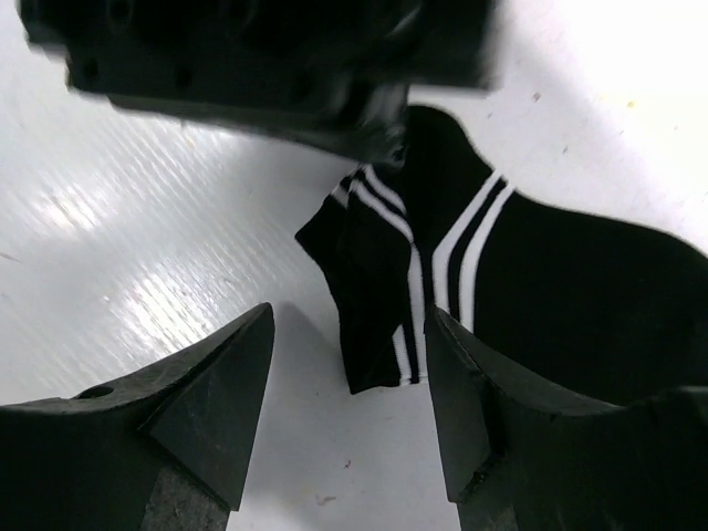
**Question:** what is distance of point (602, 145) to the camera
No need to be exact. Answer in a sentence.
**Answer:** From the viewpoint of this photo, point (602, 145) is 18 centimetres away.

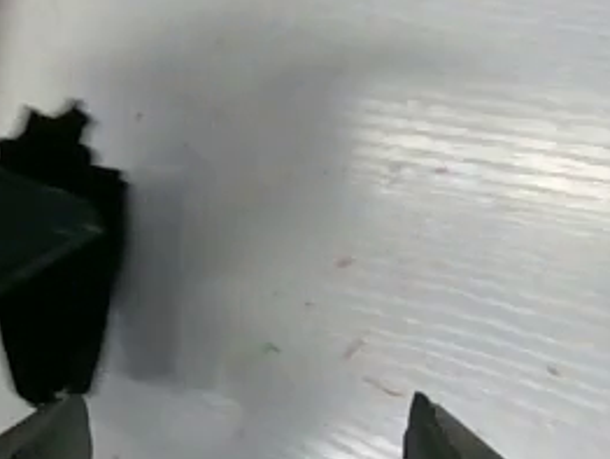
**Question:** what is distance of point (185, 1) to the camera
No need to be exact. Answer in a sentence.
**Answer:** From the viewpoint of this photo, point (185, 1) is 33 centimetres away.

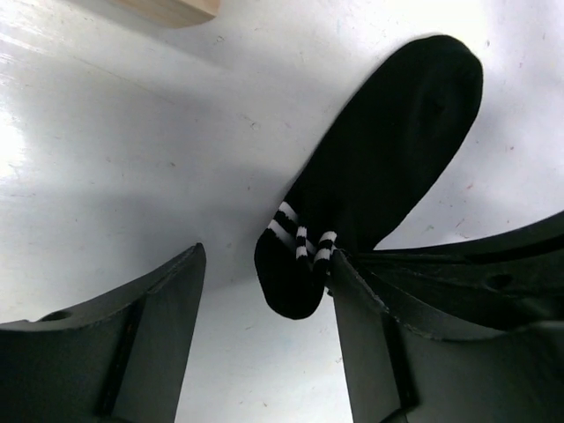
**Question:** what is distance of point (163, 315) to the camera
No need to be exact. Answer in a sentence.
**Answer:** From the viewpoint of this photo, point (163, 315) is 10 centimetres away.

